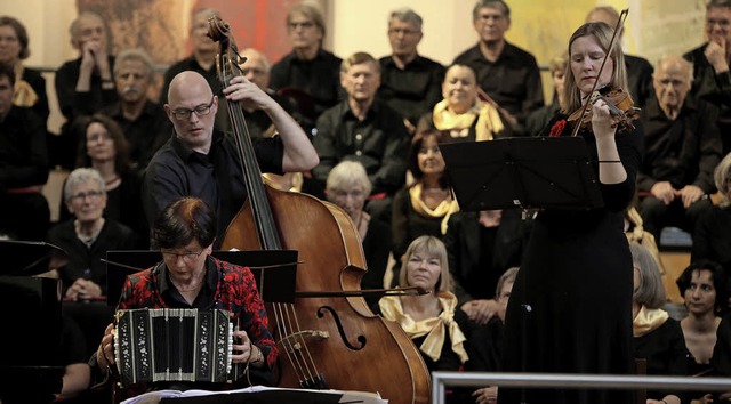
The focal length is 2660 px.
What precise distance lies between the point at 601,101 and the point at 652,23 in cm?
1151

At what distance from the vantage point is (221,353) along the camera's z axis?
8.34 meters

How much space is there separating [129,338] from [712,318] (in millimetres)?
5629

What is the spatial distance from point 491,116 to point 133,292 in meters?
7.79

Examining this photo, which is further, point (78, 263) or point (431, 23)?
point (431, 23)

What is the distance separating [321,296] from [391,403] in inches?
18.8

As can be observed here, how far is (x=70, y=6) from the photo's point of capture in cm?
2022

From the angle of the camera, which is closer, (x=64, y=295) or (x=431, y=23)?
(x=64, y=295)

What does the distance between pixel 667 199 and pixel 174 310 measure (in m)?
7.71

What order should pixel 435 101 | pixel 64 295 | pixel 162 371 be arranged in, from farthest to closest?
pixel 435 101
pixel 64 295
pixel 162 371

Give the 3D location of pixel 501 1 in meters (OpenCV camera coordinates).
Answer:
(0.91, -1.34, 17.73)

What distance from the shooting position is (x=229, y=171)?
10.4m

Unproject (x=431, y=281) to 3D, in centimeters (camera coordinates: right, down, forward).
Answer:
(32, 39, 1316)

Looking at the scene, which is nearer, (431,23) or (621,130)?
(621,130)

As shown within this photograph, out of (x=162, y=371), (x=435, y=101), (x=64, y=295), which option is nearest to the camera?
(x=162, y=371)

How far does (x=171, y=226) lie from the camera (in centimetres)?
849

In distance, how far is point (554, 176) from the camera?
8.45 metres

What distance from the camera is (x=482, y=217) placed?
15.0 m

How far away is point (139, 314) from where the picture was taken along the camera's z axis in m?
8.29

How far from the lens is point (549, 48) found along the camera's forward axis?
20.4 meters

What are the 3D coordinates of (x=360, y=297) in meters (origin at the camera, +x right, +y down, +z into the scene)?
(-0.02, 0.36, 10.08)

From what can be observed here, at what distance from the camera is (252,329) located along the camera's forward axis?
29.1ft

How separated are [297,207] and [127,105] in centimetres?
727
